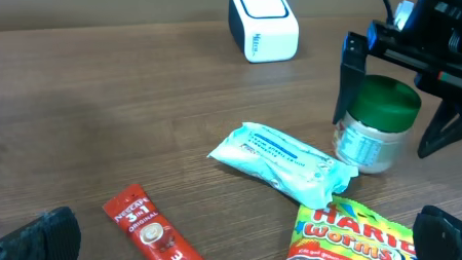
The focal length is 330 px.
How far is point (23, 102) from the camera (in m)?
0.387
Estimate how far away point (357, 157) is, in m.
0.330
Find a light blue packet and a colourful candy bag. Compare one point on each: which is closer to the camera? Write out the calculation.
Light blue packet: pixel (266, 153), depth ≈ 32.3 cm
Colourful candy bag: pixel (350, 253), depth ≈ 24.2 cm
Depths: 24.2 < 32.3
Closer: colourful candy bag
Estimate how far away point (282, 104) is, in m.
0.435
